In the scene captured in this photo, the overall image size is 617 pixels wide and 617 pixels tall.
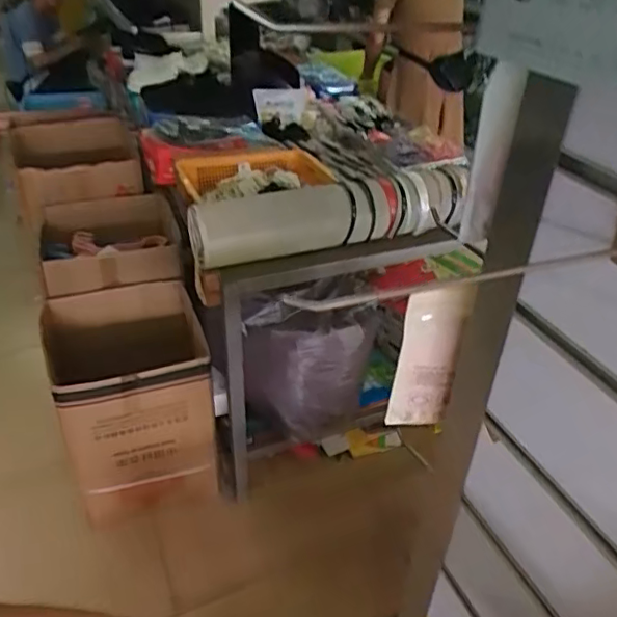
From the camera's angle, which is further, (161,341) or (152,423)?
(161,341)

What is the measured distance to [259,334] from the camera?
66.24 inches

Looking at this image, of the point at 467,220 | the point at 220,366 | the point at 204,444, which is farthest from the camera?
the point at 220,366

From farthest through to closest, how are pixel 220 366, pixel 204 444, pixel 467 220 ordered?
pixel 220 366
pixel 204 444
pixel 467 220

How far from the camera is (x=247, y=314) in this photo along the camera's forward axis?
1.815m

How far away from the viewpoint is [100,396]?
144.4cm

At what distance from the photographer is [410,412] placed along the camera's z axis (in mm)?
563

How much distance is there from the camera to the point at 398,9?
2442 millimetres

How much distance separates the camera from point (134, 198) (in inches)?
86.79

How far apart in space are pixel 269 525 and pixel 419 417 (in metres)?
1.358

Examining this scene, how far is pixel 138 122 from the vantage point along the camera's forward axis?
2736mm

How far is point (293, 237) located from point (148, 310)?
0.645 meters

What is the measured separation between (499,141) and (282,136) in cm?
190.9

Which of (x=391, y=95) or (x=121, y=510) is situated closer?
(x=121, y=510)

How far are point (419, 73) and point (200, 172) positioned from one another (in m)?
1.016

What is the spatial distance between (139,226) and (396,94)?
112.6 cm

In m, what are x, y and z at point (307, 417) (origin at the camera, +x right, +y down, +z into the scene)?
(-0.001, 0.304, 1.688)

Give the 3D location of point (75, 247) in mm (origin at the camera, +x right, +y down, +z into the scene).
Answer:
(-827, -215, 2133)

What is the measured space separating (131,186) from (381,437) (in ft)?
4.126

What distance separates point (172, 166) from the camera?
1796 mm

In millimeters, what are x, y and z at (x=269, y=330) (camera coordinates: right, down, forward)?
(-108, 62, 1672)

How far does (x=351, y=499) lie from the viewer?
1.712 metres

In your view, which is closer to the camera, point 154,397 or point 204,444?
point 154,397
